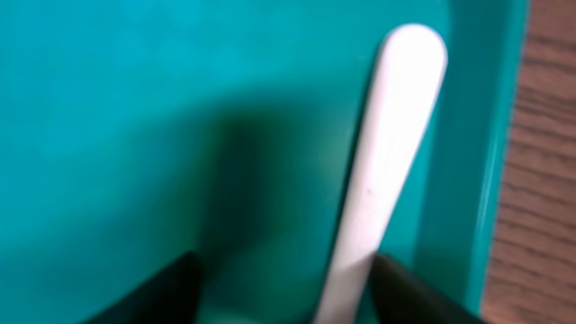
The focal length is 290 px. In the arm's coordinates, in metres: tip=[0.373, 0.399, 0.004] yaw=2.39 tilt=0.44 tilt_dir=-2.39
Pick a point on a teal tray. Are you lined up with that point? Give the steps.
Teal tray: at (109, 108)
Going straight down, the gripper lands at: (284, 259)
Gap right in the image ~ -0.063 m
Gap up in the image ~ 0.053 m
Image right, in the arm's axes = (cos(yaw), sin(yaw)) = (cos(2.39), sin(2.39)) = (-0.731, 0.683)
Image up, in the arm's axes = (-sin(yaw), cos(yaw)) = (-0.683, -0.731)
Move = gap right * image right + gap up * image up = -0.063 * (-0.731, 0.683) + 0.053 * (-0.683, -0.731) = (0.010, -0.082) m
New position = tip + move = (0.373, 0.399) + (0.010, -0.082) = (0.383, 0.317) m
Length of the move = sqrt(0.010**2 + (-0.082)**2) = 0.083 m
Lined up (within 0.02 m)? 0.083 >= 0.02, so no
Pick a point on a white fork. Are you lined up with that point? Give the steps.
White fork: at (387, 153)
Going straight down, the gripper lands at: (284, 259)
Gap right in the image ~ 0.035 m
Gap up in the image ~ 0.038 m
Image right, in the arm's axes = (cos(yaw), sin(yaw)) = (cos(2.39), sin(2.39)) = (-0.731, 0.683)
Image up, in the arm's axes = (-sin(yaw), cos(yaw)) = (-0.683, -0.731)
Move = gap right * image right + gap up * image up = 0.035 * (-0.731, 0.683) + 0.038 * (-0.683, -0.731) = (-0.052, -0.004) m
New position = tip + move = (0.373, 0.399) + (-0.052, -0.004) = (0.321, 0.395) m
Length of the move = sqrt((-0.052)**2 + (-0.004)**2) = 0.052 m
Lined up (within 0.02 m)? 0.052 >= 0.02, so no
